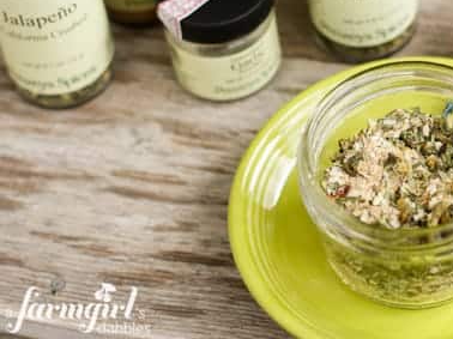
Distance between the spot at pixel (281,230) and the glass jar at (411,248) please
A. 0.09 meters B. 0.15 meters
A

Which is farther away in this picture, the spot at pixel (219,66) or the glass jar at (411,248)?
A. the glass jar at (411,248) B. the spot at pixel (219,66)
B

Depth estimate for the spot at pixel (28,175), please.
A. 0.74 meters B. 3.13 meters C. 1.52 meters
A

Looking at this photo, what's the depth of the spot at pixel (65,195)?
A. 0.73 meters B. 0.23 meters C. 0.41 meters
A

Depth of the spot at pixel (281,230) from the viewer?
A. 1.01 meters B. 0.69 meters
B

